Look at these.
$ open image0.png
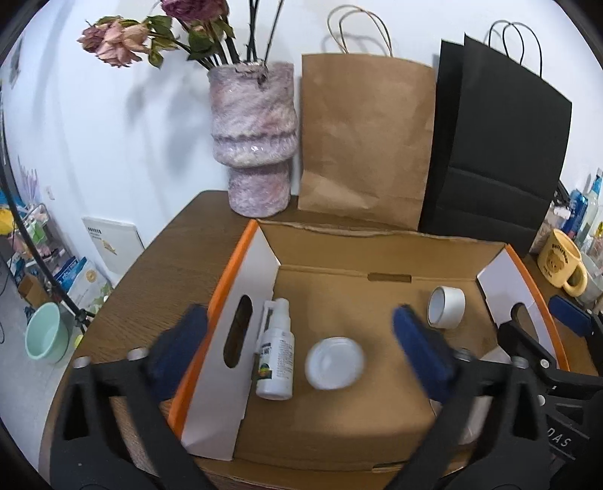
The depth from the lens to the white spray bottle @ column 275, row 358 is 6.5 inches.
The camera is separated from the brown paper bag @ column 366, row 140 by 12.0 inches.
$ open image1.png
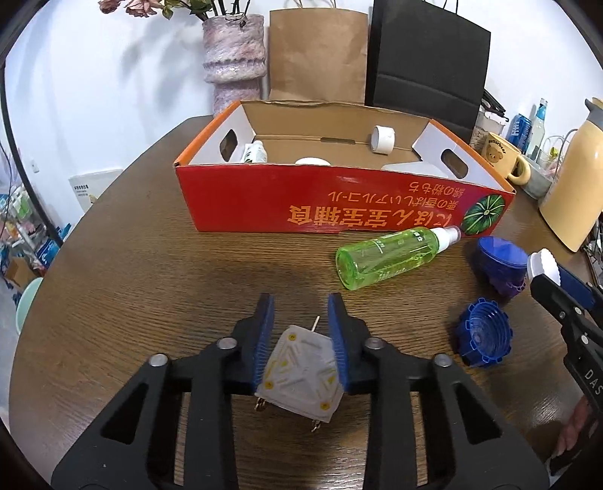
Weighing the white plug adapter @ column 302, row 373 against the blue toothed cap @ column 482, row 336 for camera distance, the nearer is the white plug adapter.
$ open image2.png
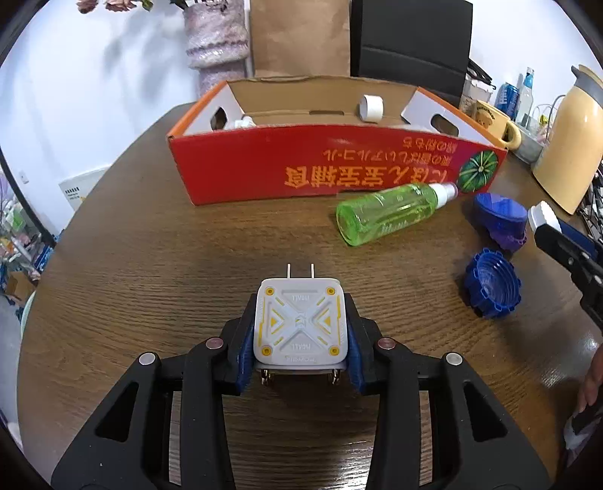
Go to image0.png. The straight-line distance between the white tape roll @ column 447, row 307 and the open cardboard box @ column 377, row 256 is 3.9 inches.
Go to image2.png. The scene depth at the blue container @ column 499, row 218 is 5.9 inches.
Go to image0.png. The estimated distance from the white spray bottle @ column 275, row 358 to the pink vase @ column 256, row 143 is 9.9 inches.
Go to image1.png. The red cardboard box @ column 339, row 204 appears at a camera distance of 7.0 inches.
